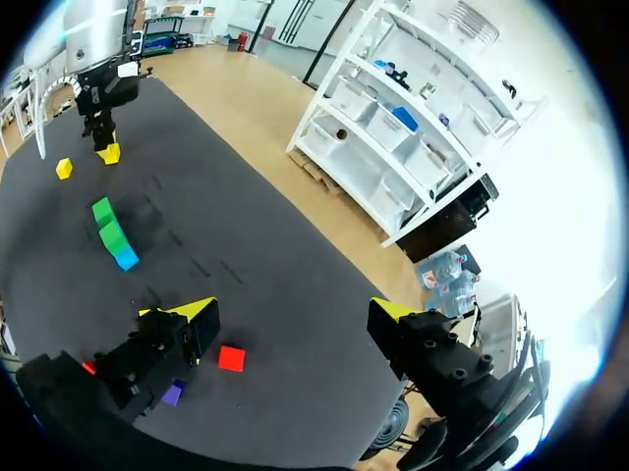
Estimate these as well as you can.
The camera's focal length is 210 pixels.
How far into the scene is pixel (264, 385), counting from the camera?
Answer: around 23.1 cm
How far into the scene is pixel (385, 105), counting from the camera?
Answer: around 109.6 cm
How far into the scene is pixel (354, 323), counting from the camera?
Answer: around 34.0 cm
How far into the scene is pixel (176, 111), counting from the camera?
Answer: around 41.5 cm
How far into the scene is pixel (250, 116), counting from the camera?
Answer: around 169.7 cm
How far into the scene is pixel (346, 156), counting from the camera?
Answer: around 164.5 cm
